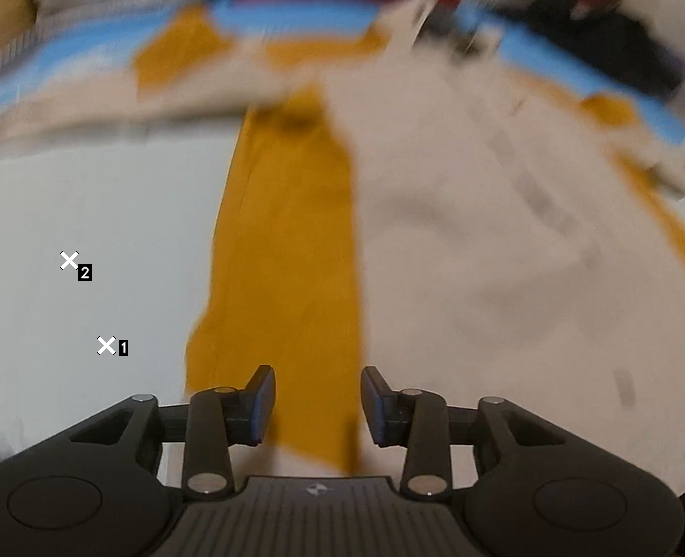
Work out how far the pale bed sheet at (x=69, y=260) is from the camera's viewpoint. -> 24.3 centimetres
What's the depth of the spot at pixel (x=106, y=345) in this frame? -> 21.0 centimetres
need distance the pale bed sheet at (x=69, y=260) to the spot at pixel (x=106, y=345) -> 9.4 centimetres
